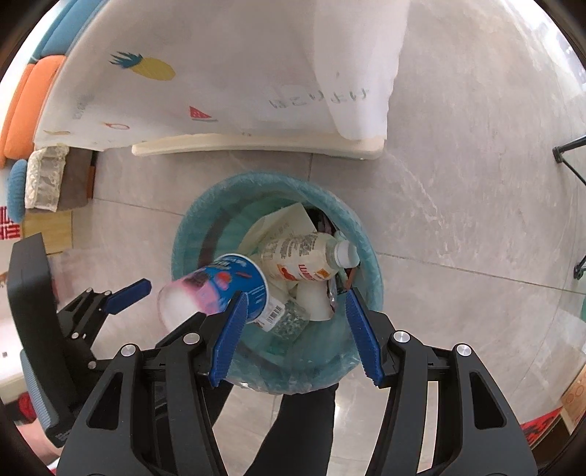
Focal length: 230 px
From the camera's point of view, which is nearer: the surface at (x=291, y=288) or the surface at (x=178, y=214)? -> surface at (x=291, y=288)
Estimate the camera's range to the surface at (x=467, y=162). Answer in centimeters. Just the number. -> 35.1
Which is closer to the camera if you compare the surface at (x=254, y=230) and the surface at (x=116, y=226)? -> surface at (x=254, y=230)
depth of the surface at (x=354, y=152)
Answer in centimeters. Just the number. -> 34.5
How far into the scene is the surface at (x=375, y=282), counting from the camera? Answer in centimeters. Just the number. -> 18.2
